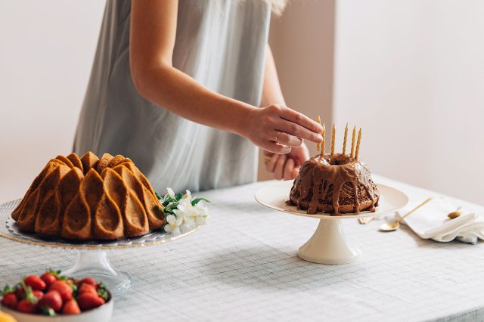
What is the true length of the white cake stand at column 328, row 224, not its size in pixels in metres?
It's about 0.27 metres long.

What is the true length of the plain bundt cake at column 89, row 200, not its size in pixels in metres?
It's about 0.23 metres long.

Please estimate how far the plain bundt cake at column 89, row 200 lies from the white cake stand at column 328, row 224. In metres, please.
About 0.46 metres apart.

